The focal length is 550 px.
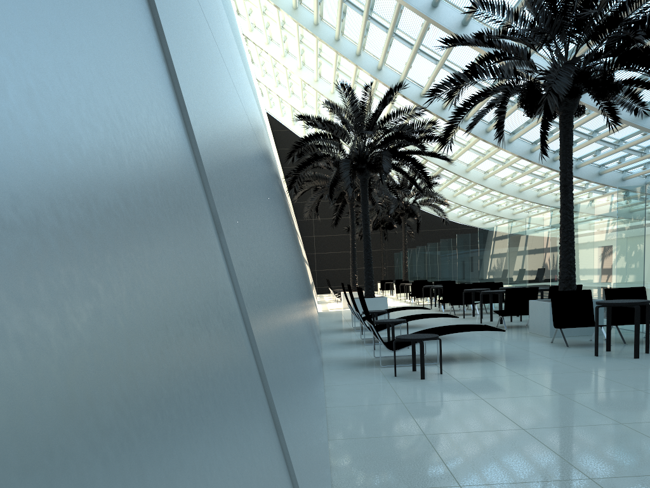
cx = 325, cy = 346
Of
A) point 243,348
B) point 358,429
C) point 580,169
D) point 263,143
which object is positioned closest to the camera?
point 243,348

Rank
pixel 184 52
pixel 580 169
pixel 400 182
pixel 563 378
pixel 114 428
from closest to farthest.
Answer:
pixel 114 428 < pixel 184 52 < pixel 563 378 < pixel 580 169 < pixel 400 182

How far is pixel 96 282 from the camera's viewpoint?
0.73 metres

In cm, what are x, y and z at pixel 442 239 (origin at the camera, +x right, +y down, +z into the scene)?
(509, -463, 2394)

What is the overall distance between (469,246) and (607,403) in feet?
54.9

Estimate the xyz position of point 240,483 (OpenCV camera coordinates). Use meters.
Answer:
(-0.19, 0.30, 1.22)

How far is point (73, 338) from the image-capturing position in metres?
0.63

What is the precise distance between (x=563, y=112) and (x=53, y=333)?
1152 centimetres

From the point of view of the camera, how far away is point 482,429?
4.66 metres

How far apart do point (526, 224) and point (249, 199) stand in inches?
542

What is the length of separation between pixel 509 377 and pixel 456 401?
143 cm

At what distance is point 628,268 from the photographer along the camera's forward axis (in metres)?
10.0

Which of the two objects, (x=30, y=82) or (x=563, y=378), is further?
(x=563, y=378)

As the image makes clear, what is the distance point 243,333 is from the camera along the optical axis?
1840 millimetres

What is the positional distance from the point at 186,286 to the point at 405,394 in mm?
5061

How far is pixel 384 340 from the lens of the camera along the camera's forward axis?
438 inches

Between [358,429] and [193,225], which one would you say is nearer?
[193,225]

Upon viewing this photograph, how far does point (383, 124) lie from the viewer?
15.7m

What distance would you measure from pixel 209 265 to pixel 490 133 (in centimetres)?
2247

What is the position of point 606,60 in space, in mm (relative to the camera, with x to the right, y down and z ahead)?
(4811, -4901, 9458)

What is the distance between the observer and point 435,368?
25.0ft

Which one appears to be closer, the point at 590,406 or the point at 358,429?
the point at 358,429

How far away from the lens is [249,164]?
4.25m
